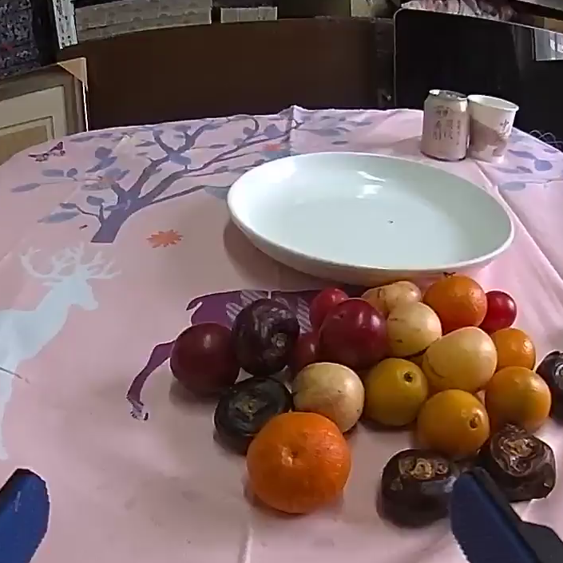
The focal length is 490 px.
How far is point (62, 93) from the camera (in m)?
1.173
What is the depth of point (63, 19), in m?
1.116
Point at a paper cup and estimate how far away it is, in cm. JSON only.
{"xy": [492, 116], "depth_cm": 54.9}
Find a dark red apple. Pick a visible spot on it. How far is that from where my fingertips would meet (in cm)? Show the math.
Where the fingertips would meet: at (246, 466), depth ~ 13.1 cm
Dark red apple: at (354, 333), depth ~ 26.0 cm
Ahead = object depth - fingertip depth = 26.0 - 13.1 = 12.9 cm
Right of the fingertips ~ 5.8 cm
Down from the fingertips ~ -3.8 cm
Total distance = sqrt(ahead**2 + right**2 + down**2) = sqrt(12.9**2 + 5.8**2 + (-3.8)**2) = 14.6 cm
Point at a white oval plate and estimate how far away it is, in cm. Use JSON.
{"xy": [350, 217], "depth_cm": 44.6}
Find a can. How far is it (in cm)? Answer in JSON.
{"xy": [443, 142], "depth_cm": 58.5}
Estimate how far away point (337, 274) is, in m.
0.340
